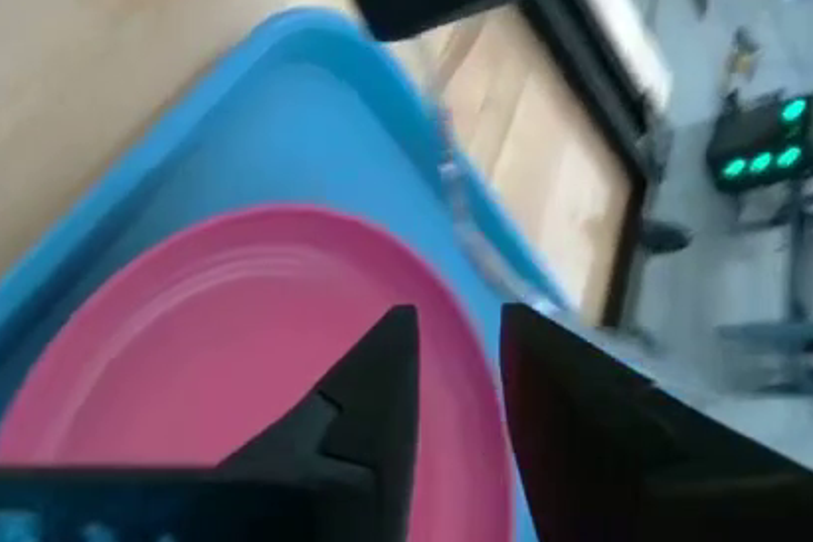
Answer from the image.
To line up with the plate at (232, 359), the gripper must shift left.
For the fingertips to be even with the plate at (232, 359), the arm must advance 0.123 m.
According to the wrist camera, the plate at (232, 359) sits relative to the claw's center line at 0.076 m down.
